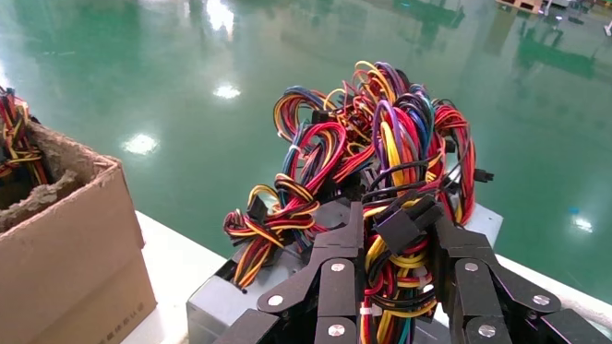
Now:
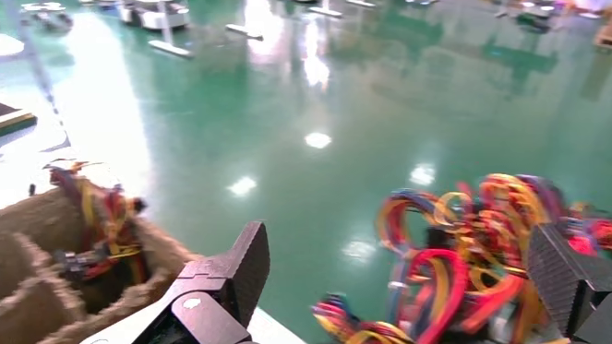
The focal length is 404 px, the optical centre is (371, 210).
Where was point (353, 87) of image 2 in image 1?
[261, 33]
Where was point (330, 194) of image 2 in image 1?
[242, 141]
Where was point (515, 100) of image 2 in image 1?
[423, 53]
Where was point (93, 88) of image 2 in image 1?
out of view
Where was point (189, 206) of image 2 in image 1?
hidden
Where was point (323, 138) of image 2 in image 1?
[232, 88]
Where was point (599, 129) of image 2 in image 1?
[497, 82]
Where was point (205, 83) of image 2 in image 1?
[89, 21]
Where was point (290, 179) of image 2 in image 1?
[197, 127]
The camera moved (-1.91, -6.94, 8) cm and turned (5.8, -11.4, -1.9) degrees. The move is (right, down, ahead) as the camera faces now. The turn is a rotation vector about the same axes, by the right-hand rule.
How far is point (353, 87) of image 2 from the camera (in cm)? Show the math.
Match in image 1: (261, 33)
Lens distortion: small
Without the rotation = (261, 33) rotated by (-5.8, 11.4, 1.9) degrees = (351, 83)
Parallax in y = 83 − 87 = -4 px, too small to triangulate
Depth by eye ≈ 328.0 cm
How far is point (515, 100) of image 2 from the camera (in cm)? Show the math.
Match in image 1: (423, 53)
Lens distortion: small
Without the rotation = (423, 53) rotated by (-5.8, 11.4, 1.9) degrees = (509, 95)
Parallax in x = 509 − 515 = -6 px, too small to triangulate
Depth by eye ≈ 340.3 cm
